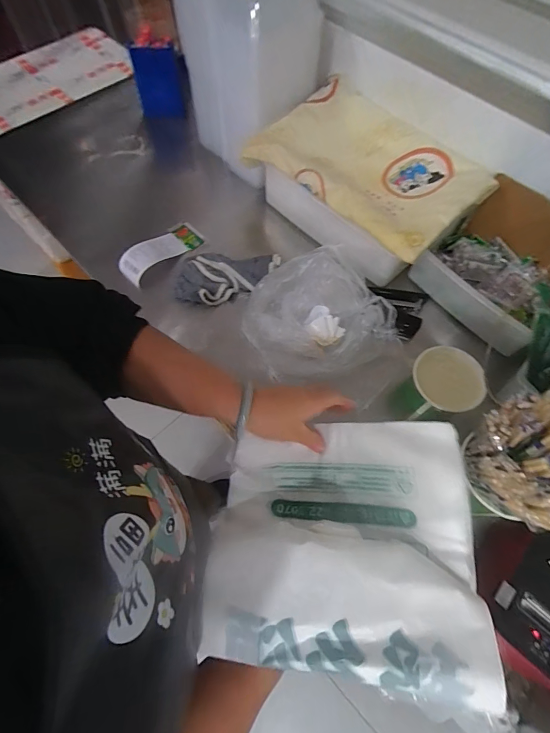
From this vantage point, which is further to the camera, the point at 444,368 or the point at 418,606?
the point at 444,368

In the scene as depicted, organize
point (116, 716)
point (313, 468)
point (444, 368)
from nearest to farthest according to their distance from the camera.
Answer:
point (116, 716) → point (313, 468) → point (444, 368)

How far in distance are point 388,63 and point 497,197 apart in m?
0.31

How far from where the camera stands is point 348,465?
40.4 cm

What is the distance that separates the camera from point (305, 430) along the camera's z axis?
0.41 metres

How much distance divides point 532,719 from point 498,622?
0.448ft

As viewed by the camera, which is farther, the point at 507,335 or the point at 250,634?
the point at 507,335

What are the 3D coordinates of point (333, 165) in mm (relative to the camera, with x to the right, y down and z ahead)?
(107, -367, 670)

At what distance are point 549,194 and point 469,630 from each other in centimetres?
65.5

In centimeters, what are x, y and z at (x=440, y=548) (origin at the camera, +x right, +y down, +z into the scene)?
(15.7, 17.3, 34.8)

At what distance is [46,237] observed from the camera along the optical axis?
1.06 meters

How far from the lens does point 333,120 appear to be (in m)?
0.69

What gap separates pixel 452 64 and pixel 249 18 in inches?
15.92

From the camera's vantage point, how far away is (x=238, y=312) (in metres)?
0.66

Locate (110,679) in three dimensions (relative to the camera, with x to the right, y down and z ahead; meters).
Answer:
(-0.089, 0.170, 0.199)

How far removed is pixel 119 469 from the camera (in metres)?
0.26

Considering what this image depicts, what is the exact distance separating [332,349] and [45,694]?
518 mm

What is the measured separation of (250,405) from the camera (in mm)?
394

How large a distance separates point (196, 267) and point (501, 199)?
558mm

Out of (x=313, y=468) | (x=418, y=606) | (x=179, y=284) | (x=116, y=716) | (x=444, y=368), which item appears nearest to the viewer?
(x=116, y=716)

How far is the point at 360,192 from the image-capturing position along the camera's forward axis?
62.5cm

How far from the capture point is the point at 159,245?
2.310 feet

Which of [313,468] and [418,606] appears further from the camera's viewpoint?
[313,468]
